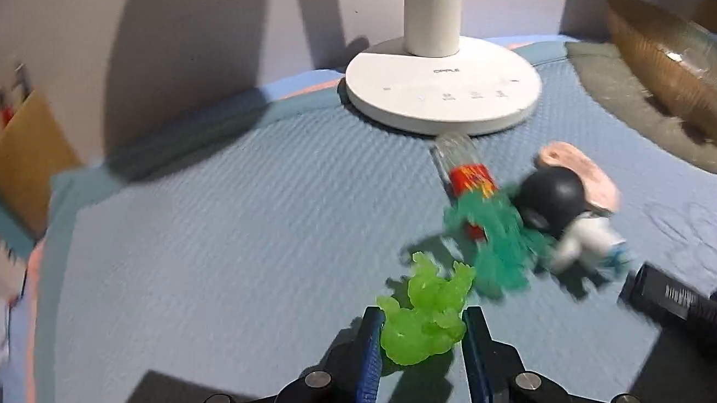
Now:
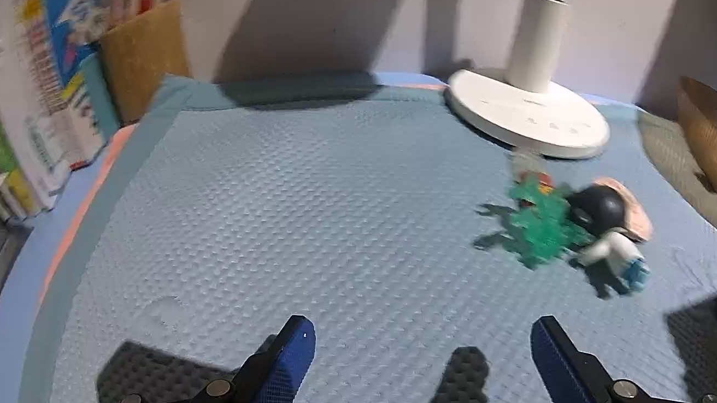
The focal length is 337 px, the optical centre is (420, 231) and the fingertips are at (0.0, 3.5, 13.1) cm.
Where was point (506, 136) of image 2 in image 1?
[424, 126]
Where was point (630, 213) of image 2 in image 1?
[590, 184]
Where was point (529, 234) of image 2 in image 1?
[481, 263]
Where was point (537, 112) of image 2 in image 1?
[453, 83]
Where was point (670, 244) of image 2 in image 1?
[642, 201]
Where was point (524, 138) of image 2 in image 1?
[445, 124]
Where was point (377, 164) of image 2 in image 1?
[286, 209]
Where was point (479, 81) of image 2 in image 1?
[378, 63]
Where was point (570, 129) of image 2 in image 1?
[496, 92]
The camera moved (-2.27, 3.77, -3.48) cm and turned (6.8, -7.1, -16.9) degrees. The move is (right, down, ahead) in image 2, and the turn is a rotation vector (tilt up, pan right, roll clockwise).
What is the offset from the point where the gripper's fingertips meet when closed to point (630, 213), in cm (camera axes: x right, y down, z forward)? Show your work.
Same point in image 1: (590, 184)
Lens distortion: significant, but it mostly cancels in the depth
With the camera's turn undone = (590, 184) rotated by (-6.8, 7.1, 16.9) degrees = (646, 283)
Disparity in y = 283 - 213 = 70 px
Pixels from centre = 283 - 231 = 52 px
Depth = (focal length * move down - pixels from centre * move ahead) / disparity = (337 * 3.77 - 52 * (-3.48)) / 70 = (1270.49 - (-180.96)) / 70 = 1451.45 / 70 = 20.7 cm
Right of the camera ~ 15.0 cm
Down from the camera ~ -1.2 cm
Offset = (right, down, depth) - fingertips = (15.0, -1.2, 20.7) - (0.0, 3.5, 13.1) = (15.0, -4.7, 7.6) cm
If I closed now, would that point be between the fingertips? no
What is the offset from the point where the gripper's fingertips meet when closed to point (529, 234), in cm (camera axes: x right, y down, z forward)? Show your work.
Same point in image 1: (481, 263)
Lens distortion: small
With the camera's turn undone = (481, 263) rotated by (-6.8, 7.1, 16.9) degrees = (508, 329)
Disparity in y = 329 - 234 = 95 px
Pixels from centre = 329 - 231 = 98 px
Depth = (focal length * move down - pixels from centre * move ahead) / disparity = (337 * 3.77 - 98 * (-3.48)) / 95 = (1270.49 - (-341.04)) / 95 = 1611.53 / 95 = 17.0 cm
Right of the camera ~ 5.7 cm
Down from the camera ~ 0.2 cm
Offset = (right, down, depth) - fingertips = (5.7, 0.2, 17.0) - (0.0, 3.5, 13.1) = (5.7, -3.3, 3.9) cm
If I closed now, would that point be between the fingertips? no
